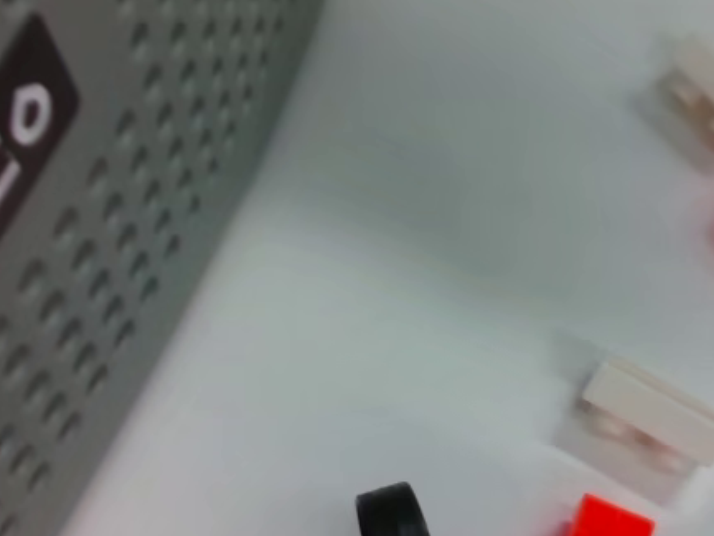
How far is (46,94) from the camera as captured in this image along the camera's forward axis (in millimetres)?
145

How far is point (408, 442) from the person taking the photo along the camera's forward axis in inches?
8.71

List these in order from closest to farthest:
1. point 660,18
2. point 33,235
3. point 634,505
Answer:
1. point 33,235
2. point 634,505
3. point 660,18

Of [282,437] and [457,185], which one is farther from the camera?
[457,185]

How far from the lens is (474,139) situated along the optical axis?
0.261 metres

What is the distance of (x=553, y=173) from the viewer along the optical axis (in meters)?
0.256

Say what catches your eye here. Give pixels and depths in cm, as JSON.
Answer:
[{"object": "bin wall", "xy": [63, 248], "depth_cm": 16.3}]

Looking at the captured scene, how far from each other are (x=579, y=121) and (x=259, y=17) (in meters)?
0.091

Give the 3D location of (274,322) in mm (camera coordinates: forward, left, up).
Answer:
(236, 19, -13)

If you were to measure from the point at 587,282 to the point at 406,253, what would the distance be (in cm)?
4.5

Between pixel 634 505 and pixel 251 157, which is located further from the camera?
pixel 251 157

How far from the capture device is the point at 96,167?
6.52 inches

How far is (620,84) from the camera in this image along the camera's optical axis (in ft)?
0.888

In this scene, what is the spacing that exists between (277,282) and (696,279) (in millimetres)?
101

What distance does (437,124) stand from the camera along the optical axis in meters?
0.264

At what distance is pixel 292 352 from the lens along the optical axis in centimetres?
23.2

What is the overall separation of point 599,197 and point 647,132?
0.025 meters

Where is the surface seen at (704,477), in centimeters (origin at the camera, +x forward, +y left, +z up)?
(21.7, -7.7, -4.6)
